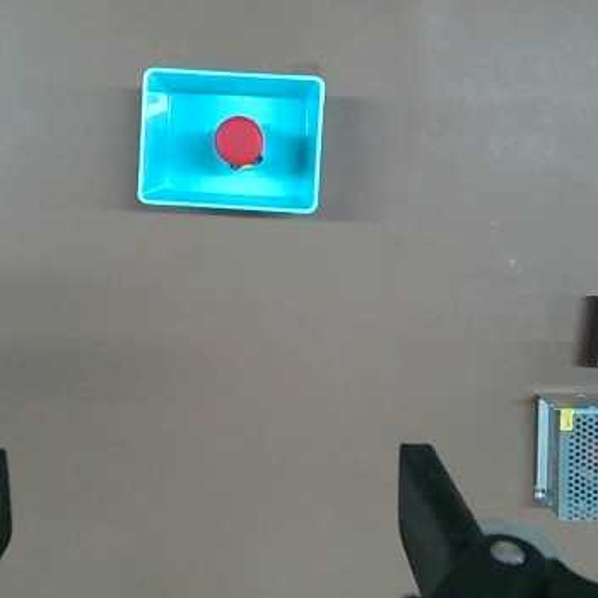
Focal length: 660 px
In my own camera frame, to point at the red button I have to go up.
For the fingertips to be even with the red button, the arm must advance 35.9 cm.
The left/right displacement of the red button relative to the tool tip is 0.1 cm to the right.
